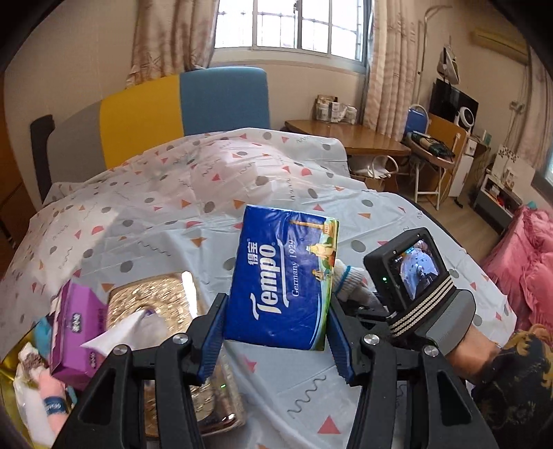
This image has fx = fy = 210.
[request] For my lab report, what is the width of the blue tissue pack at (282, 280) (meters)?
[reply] 0.049
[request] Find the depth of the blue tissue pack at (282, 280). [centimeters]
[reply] 10.3
